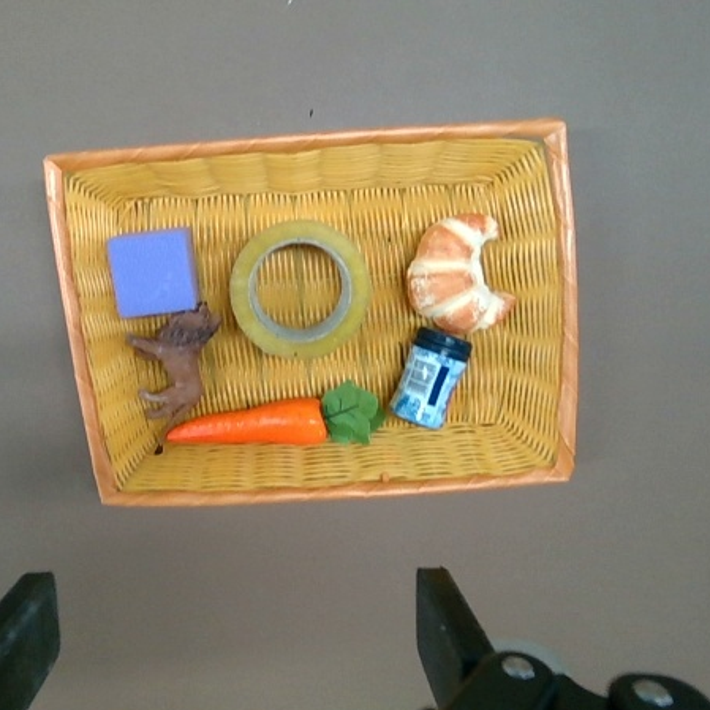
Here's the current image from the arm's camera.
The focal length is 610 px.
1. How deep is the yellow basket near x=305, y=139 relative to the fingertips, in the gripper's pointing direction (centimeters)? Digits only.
30.8
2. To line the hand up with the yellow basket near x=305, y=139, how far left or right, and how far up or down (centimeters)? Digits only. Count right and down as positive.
[+3.4, -18.5]
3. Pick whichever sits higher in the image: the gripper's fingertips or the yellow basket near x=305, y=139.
the yellow basket near x=305, y=139
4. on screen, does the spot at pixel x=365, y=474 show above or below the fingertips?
above
